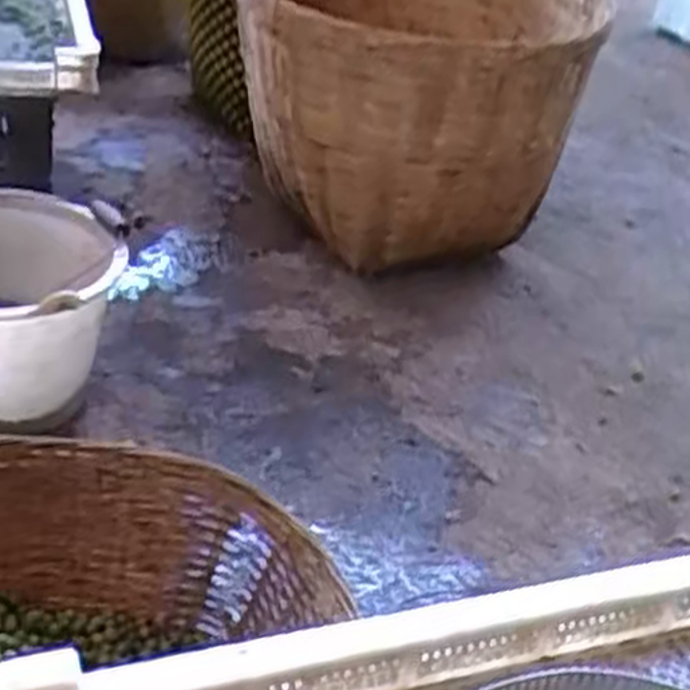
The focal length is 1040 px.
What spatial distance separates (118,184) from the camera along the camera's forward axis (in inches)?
74.45

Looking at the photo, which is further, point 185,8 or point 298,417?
point 185,8

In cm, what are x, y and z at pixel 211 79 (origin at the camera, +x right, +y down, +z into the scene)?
(-28.1, -55.3, 221.7)

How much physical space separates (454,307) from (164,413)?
51.2cm

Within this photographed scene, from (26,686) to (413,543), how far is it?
73.0 centimetres

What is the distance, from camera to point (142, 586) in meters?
0.990

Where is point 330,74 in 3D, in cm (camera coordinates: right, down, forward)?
(-2.0, -35.7, 141.0)

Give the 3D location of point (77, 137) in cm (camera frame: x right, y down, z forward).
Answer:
(-54.3, -41.9, 212.9)

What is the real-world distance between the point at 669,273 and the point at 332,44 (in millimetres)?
765

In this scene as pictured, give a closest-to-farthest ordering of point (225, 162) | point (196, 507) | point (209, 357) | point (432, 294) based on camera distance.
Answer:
1. point (196, 507)
2. point (209, 357)
3. point (432, 294)
4. point (225, 162)

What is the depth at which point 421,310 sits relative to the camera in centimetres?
160.9

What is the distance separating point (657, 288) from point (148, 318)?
0.845 metres

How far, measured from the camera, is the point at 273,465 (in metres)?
1.272

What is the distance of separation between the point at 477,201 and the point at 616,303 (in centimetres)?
29.5

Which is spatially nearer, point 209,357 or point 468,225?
point 209,357

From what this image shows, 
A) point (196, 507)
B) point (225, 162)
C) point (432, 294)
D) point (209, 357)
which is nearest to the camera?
point (196, 507)

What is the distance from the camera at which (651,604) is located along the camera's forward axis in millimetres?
656

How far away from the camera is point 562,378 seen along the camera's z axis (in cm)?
150.2

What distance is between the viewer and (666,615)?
66.0 centimetres

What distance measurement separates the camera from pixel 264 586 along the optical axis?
0.940 m

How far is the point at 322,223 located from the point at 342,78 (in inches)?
12.17

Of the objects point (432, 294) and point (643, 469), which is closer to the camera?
point (643, 469)

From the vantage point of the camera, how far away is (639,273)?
1788 millimetres
